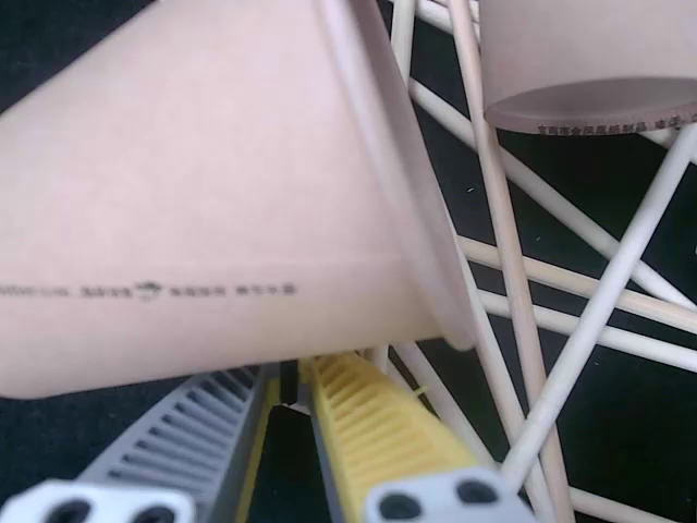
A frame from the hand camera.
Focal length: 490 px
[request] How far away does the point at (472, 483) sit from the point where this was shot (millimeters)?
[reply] 75 mm.
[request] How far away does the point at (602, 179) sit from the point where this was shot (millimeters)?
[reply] 146 mm.
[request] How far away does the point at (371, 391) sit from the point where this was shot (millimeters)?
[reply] 97 mm.
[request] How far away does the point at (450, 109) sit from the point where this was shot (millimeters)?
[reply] 144 mm.
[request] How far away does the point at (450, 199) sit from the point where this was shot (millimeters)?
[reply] 143 mm.
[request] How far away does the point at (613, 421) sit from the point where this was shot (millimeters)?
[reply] 139 mm.
